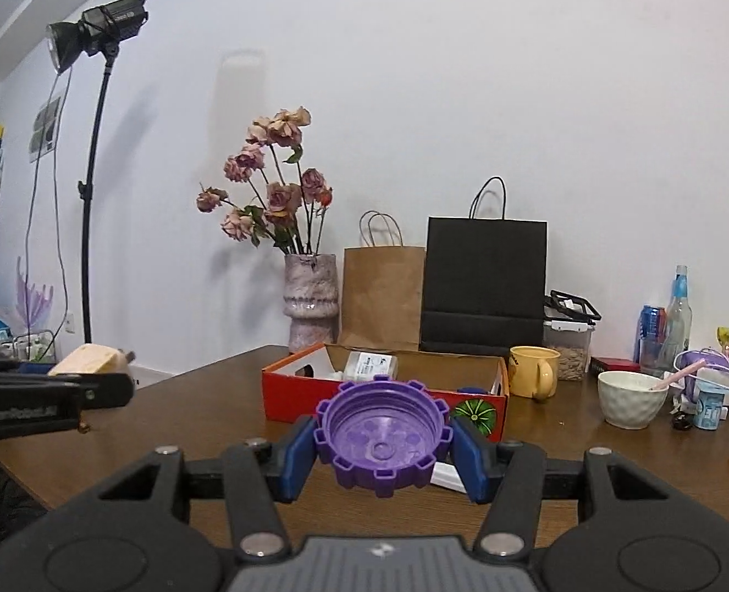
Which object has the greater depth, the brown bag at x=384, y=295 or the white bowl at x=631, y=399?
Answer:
brown bag
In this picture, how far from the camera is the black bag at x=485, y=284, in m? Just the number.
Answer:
0.815
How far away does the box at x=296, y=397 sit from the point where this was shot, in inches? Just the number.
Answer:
21.2
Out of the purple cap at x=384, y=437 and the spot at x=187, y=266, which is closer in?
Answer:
purple cap at x=384, y=437
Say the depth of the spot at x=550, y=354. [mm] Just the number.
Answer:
714
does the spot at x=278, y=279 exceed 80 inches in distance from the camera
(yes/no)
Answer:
No.
